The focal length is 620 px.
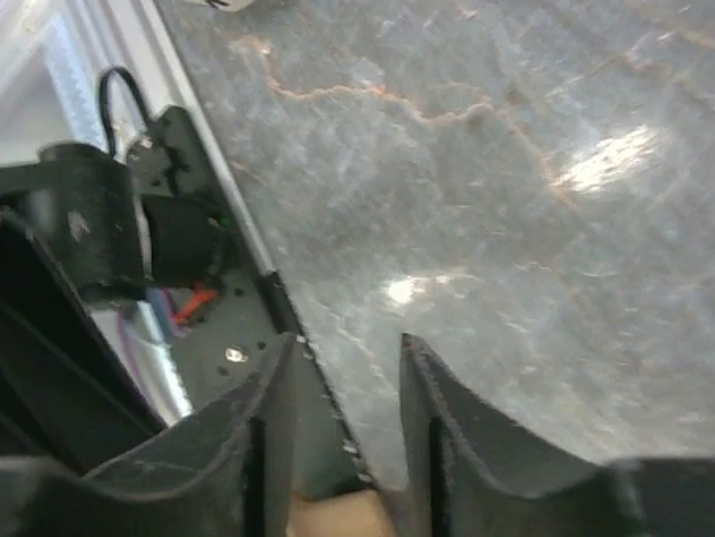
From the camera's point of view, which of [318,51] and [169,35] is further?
[169,35]

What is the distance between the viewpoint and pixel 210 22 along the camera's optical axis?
440mm

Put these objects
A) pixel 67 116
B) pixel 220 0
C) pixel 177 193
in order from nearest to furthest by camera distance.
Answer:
1. pixel 220 0
2. pixel 177 193
3. pixel 67 116

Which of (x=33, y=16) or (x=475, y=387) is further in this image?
(x=33, y=16)

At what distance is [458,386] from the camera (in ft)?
0.36

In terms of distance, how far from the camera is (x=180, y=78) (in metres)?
0.46

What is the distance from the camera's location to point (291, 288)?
16.00 inches

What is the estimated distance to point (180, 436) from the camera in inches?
3.45

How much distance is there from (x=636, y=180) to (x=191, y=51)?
0.32 metres

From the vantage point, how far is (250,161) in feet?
1.39

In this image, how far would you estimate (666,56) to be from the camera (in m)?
0.29

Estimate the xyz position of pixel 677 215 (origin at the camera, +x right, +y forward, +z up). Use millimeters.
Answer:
(151, 288, 25)

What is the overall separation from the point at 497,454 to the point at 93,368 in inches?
3.66

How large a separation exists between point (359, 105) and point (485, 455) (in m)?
0.32

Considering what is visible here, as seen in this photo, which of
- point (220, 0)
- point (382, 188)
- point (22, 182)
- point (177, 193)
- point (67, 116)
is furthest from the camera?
point (67, 116)

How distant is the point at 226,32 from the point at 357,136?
137 millimetres

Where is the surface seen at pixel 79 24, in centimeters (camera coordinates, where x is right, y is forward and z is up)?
(-23.4, 51.4, 20.5)

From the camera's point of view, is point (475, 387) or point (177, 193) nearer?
point (475, 387)

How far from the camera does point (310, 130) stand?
0.40 m

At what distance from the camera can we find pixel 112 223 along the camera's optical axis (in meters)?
0.32

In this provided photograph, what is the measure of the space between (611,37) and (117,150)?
0.36m

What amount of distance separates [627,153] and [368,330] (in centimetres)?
17.4

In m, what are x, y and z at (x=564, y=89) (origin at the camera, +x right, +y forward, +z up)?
(0.106, 0.314, 0.092)
